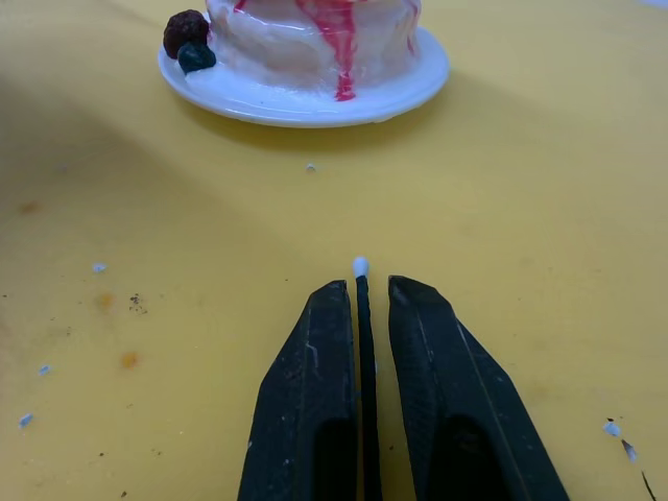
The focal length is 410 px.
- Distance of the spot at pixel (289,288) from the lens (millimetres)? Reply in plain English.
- The camera is separated from the spot at pixel (289,288) by 105 millimetres.
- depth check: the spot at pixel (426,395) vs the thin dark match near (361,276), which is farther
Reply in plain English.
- In this photo, of the spot at pixel (426,395) and the thin dark match near (361,276), the more distant one is the thin dark match near (361,276).
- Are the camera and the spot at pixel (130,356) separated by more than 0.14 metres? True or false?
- false
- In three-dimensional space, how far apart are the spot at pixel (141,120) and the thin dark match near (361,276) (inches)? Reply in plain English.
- Straight-line distance, the spot at pixel (141,120) to the thin dark match near (361,276): 4.4 inches.
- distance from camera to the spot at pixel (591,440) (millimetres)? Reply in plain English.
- The camera is separated from the spot at pixel (591,440) by 83 millimetres.
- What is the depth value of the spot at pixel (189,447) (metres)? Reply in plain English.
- Relative to the camera, the spot at pixel (189,447) sits at a depth of 0.079 metres.
